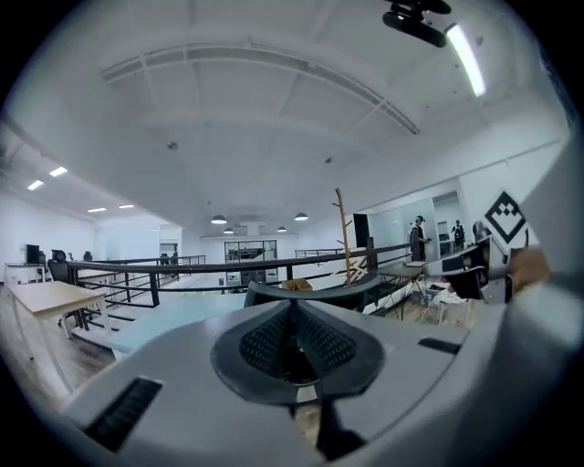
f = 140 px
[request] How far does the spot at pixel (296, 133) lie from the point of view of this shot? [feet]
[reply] 9.0 feet.
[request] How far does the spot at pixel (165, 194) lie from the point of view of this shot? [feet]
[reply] 9.7 feet.
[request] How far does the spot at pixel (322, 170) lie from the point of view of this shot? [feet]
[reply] 13.9 feet.
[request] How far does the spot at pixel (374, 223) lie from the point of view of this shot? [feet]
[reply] 18.8 feet.
